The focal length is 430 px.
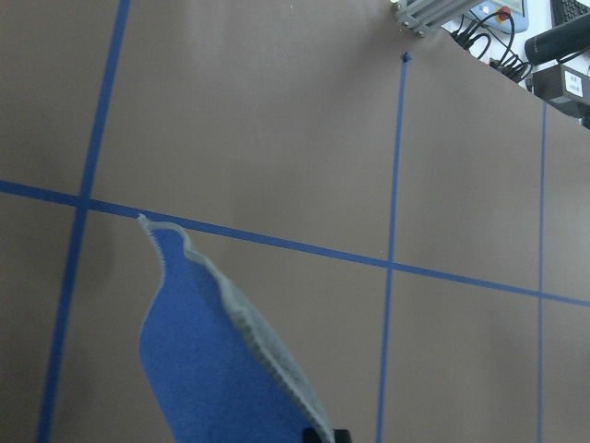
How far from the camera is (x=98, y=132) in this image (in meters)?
0.420

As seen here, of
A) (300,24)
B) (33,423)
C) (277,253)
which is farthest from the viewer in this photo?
(300,24)

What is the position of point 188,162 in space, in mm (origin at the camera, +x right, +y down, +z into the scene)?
(-116, -66, 466)

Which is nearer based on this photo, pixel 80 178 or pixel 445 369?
pixel 80 178

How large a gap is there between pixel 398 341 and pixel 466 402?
0.181 metres

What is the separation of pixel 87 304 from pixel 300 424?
30.1cm

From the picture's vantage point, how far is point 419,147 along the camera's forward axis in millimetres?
669

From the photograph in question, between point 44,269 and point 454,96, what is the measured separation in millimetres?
652

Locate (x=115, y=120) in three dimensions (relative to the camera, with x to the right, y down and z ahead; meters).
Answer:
(-0.180, -0.104, 0.429)

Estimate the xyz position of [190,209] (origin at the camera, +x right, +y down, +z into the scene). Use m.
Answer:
(-0.113, -0.015, 0.463)

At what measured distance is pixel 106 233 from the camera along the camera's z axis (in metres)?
0.416

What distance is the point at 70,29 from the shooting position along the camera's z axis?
0.413 meters

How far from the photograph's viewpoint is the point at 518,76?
3.018ft

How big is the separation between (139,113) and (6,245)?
0.578 feet

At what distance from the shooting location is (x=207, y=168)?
1.569ft

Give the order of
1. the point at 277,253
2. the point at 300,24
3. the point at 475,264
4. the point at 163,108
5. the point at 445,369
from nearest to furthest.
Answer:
the point at 163,108 < the point at 277,253 < the point at 300,24 < the point at 445,369 < the point at 475,264

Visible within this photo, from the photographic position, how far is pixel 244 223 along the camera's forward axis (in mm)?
497

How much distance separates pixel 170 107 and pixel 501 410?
705 millimetres

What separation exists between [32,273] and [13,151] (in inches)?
4.32

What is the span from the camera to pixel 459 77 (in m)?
0.739

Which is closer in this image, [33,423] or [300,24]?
[33,423]

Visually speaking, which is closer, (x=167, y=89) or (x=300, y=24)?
(x=167, y=89)

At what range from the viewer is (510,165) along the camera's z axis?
2.627 feet
